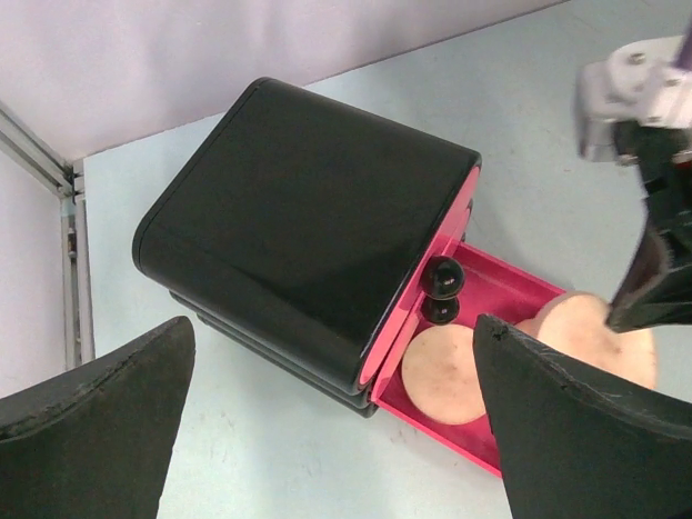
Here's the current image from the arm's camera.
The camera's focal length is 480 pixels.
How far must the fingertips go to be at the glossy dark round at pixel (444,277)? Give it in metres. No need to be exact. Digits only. 0.19
